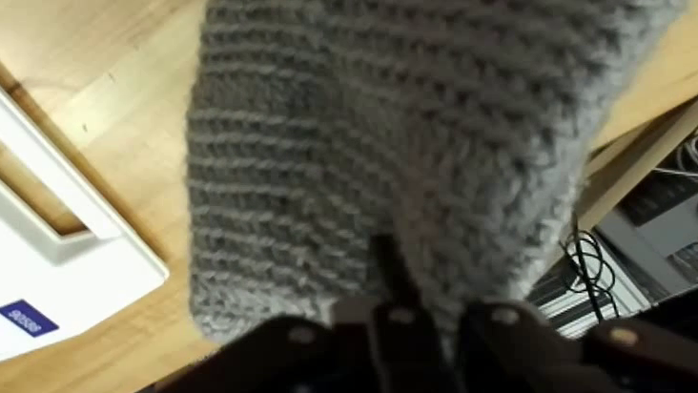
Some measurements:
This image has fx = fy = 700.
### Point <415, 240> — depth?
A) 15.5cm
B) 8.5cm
A) 15.5cm

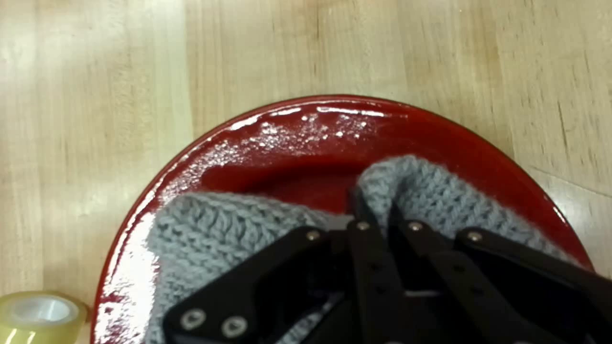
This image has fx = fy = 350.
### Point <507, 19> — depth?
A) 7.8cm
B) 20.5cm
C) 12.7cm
B) 20.5cm

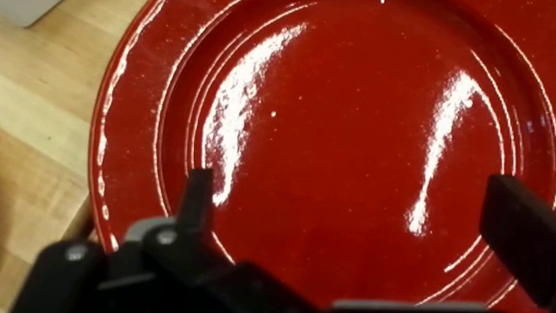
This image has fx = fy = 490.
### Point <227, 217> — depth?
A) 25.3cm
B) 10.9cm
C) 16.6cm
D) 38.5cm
A) 25.3cm

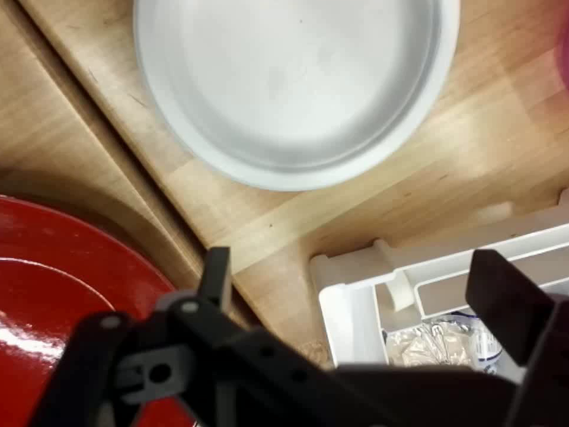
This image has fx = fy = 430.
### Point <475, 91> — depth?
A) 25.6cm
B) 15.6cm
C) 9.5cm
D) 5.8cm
A) 25.6cm

